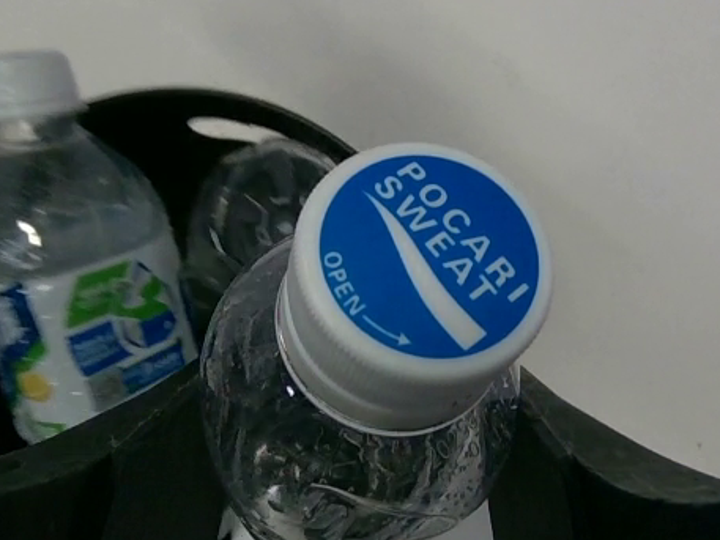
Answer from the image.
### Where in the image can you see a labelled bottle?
(70, 284)

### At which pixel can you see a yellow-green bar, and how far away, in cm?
I can't spot any yellow-green bar.

